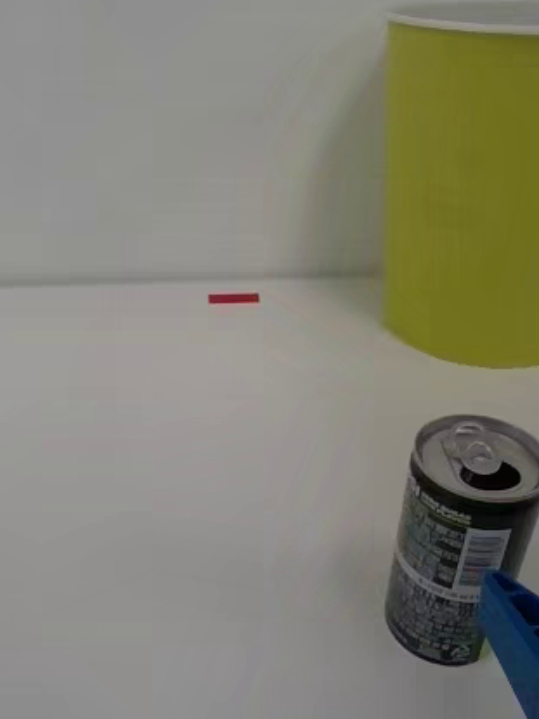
Question: How far does the spot at pixel column 51, row 146 lie from the point of view of this shot? Reply in plain English.
Answer: Estimated at 581 millimeters.

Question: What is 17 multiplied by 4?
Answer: 68

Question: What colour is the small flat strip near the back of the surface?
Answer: The strip is red.

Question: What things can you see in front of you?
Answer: I can see an opened drink can, a large yellow-green cylindrical container, a small red strip and part of a blue gripper on a white surface.

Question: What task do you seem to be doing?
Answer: I seem to be reaching for the drink can, perhaps to pick it up and put it in the large container.

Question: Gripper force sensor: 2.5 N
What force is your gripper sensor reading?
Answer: 2.5 N

